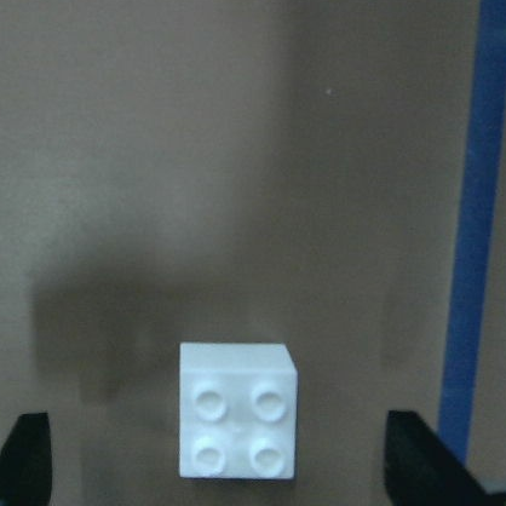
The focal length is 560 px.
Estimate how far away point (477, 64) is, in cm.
16.1
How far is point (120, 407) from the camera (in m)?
0.180
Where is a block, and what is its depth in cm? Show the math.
Location: (237, 385)
Edges: (236, 477), (239, 344)
Size in pixels = √((239 − 236)² + (477 − 344)²) = 133 px
True size ≈ 3.7 cm
Distance from the camera = focal length × true size / size in pixels = 560 × 3.7 / 133 = 15.6 cm
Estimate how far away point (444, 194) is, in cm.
16.7
